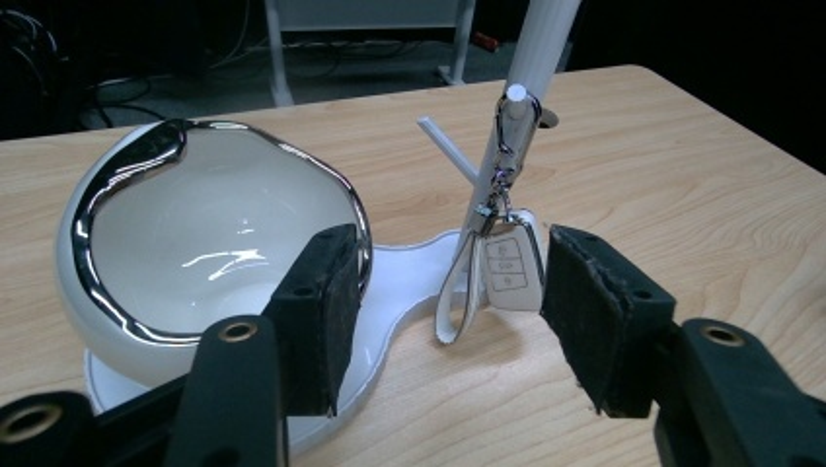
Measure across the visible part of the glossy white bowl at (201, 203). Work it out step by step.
True size ≈ 12.8 cm
Edge pixels: (63, 296), (334, 171)
Apparent size = √((334 - 63)² + (296 - 171)²) = 298 px
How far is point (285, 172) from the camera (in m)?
0.237
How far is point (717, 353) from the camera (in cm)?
6.1
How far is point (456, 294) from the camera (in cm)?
27.7
